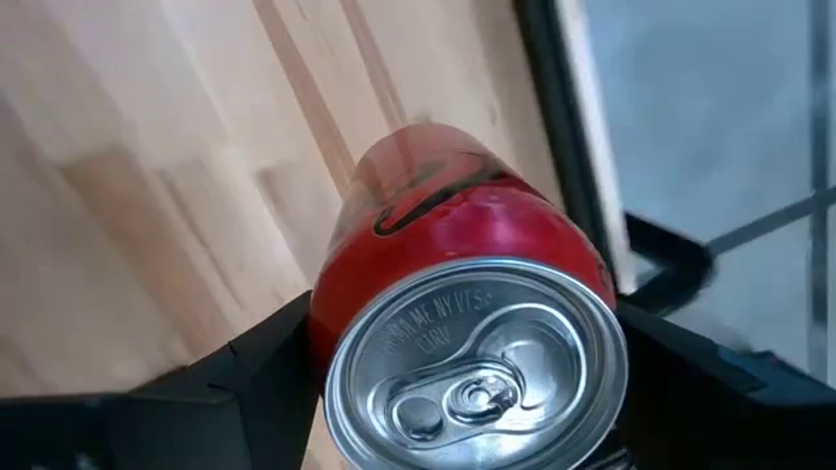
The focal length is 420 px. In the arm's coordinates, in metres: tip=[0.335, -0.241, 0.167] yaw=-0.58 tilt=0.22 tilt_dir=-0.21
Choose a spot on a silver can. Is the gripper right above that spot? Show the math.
Silver can: at (477, 383)
Spot straight below the gripper: (466, 306)
Error right in the image ≈ -0.008 m, ignoring height (the point only appears right of the landing spot because of the viewpoint)
Error up in the image ≈ 0.002 m
Image right, in the arm's axes = (cos(yaw), sin(yaw)) = (cos(-0.58), sin(-0.58)) = (0.836, -0.548)
Image up, in the arm's axes = (-sin(yaw), cos(yaw)) = (0.548, 0.836)
Move = error right * image right + error up * image up = -0.008 * (0.836, -0.548) + 0.002 * (0.548, 0.836) = (-0.006, 0.006) m
New position = tip + move = (0.335, -0.241) + (-0.006, 0.006) = (0.329, -0.235) m
Distance to move = sqrt((-0.006)^2 + 0.006^2) = 0.008 m
Lined up (within 0.02 m)? 0.008 < 0.02, so yes
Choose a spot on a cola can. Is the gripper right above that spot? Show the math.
Cola can: at (468, 347)
Spot straight below the gripper: (466, 306)
Error right in the image ≈ -0.010 m
Error up in the image ≈ 0.008 m, ignoring height (the point only appears below the landing spot because of the viewpoint)
Image right, in the arm's axes = (cos(yaw), sin(yaw)) = (cos(-0.58), sin(-0.58)) = (0.836, -0.548)
Image up, in the arm's axes = (-sin(yaw), cos(yaw)) = (0.548, 0.836)
Move = error right * image right + error up * image up = -0.010 * (0.836, -0.548) + 0.008 * (0.548, 0.836) = (-0.004, 0.012) m
New position = tip + move = (0.335, -0.241) + (-0.004, 0.012) = (0.331, -0.229) m
Distance to move = sqrt((-0.004)^2 + 0.012^2) = 0.013 m
Lined up (within 0.02 m)? 0.013 < 0.02, so yes
